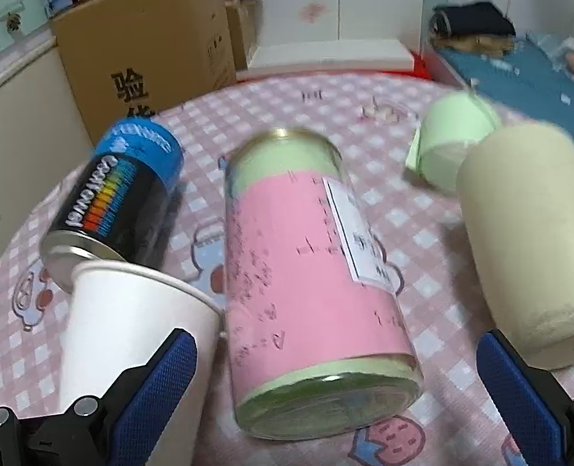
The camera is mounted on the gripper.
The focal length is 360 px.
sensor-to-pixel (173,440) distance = 10.6cm
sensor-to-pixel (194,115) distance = 34.4cm
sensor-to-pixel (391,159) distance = 25.5cm
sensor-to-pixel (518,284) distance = 11.4cm
